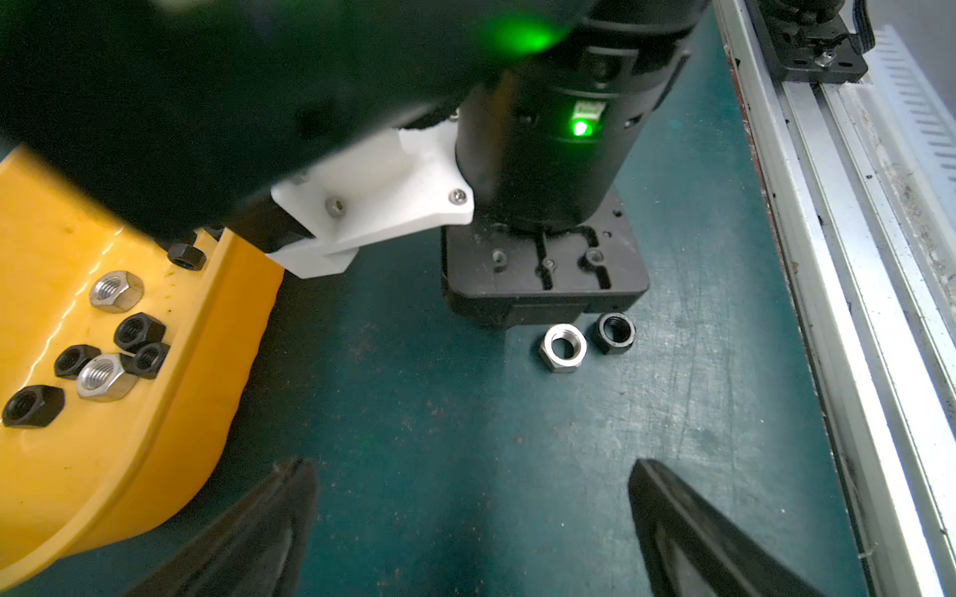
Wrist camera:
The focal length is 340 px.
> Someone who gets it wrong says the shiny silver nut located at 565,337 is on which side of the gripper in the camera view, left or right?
left
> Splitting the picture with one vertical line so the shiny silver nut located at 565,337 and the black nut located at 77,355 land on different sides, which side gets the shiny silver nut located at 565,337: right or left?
right
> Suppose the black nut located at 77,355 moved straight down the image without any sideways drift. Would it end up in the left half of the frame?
yes
